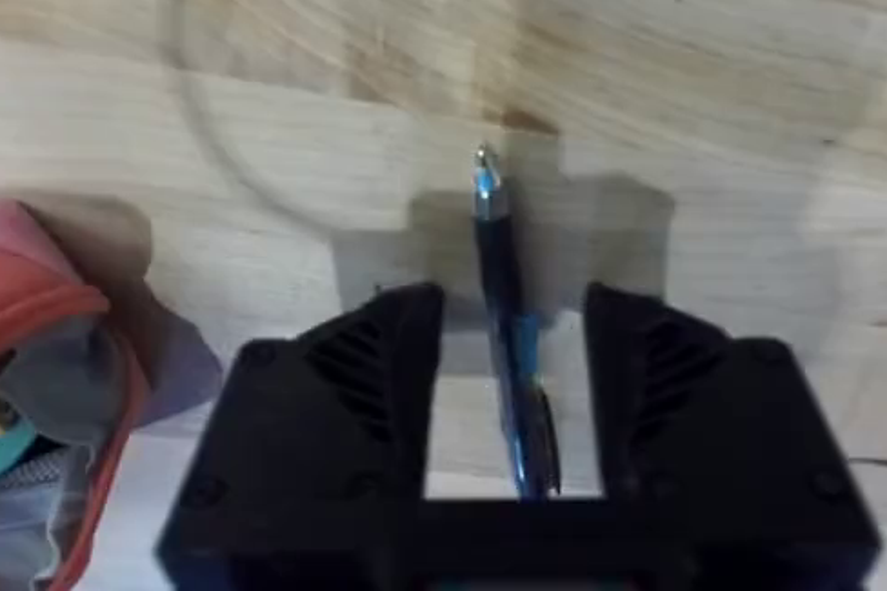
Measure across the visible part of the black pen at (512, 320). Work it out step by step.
True size ≈ 1.4 cm
Edge pixels: (489, 325), (534, 317)
Apparent size = √((534 - 489)² + (325 - 317)²) = 46 px
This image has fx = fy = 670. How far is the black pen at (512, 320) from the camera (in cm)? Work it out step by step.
Distance from the camera = focal length · true size / apparent size = 670 · 1.4 / 46 = 20.4 cm
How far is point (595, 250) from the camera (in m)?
0.198
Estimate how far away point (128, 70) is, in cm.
17.0
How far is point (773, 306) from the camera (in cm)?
20.9
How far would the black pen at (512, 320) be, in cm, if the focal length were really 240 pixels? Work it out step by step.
Distance from the camera = focal length · true size / apparent size = 240 · 1.4 / 46 = 7.3 cm
